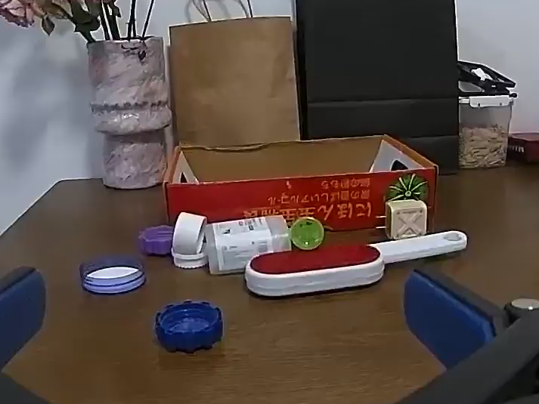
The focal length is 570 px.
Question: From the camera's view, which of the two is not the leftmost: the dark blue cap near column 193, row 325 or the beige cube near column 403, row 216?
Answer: The beige cube.

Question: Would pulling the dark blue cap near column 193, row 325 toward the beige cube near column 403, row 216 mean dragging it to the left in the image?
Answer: No.

